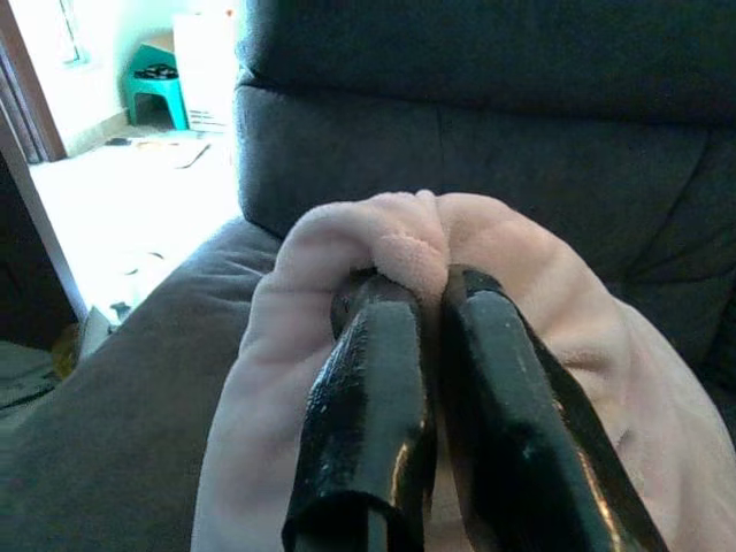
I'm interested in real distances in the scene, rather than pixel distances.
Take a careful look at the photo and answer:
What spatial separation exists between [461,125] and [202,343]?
382 mm

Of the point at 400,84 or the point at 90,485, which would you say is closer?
the point at 90,485

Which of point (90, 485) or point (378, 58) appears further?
point (378, 58)

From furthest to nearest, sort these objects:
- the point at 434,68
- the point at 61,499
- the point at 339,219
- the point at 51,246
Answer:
the point at 51,246
the point at 434,68
the point at 61,499
the point at 339,219

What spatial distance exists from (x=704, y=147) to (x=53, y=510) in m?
0.723

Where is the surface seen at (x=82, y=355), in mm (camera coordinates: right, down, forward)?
(-565, 163, 910)

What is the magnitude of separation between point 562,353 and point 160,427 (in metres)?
0.353

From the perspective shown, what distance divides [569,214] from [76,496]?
1.814 ft

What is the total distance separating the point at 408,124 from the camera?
1.822ft

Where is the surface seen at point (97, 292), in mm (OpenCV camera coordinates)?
(-603, 43, 1026)

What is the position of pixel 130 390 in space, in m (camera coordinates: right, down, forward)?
(-0.202, 0.100, 0.392)

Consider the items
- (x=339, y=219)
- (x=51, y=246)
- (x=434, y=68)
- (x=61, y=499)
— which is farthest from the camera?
(x=51, y=246)

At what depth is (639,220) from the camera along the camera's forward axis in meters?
0.558

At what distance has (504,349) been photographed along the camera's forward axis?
0.063 metres

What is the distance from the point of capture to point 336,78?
554 millimetres

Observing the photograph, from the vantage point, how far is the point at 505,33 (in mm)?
497

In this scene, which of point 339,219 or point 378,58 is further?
point 378,58

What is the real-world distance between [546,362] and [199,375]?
1.327ft

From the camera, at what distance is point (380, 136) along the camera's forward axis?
0.556 m

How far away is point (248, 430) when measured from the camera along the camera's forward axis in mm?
106

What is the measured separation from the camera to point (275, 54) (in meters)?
0.555

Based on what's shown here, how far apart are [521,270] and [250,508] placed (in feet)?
0.265

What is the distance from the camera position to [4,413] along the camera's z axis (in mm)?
1043
